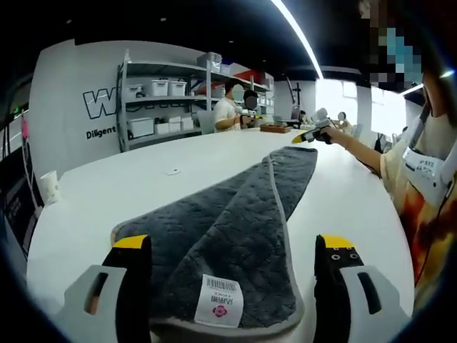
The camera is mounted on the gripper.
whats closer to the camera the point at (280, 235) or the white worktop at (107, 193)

The point at (280, 235)

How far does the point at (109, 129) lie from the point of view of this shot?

175.2 centimeters

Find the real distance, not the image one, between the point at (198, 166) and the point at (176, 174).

8.7 centimeters

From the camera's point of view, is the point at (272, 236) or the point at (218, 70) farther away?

The point at (218, 70)

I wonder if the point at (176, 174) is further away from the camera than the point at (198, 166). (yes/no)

No

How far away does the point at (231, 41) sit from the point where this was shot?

234.1 centimeters

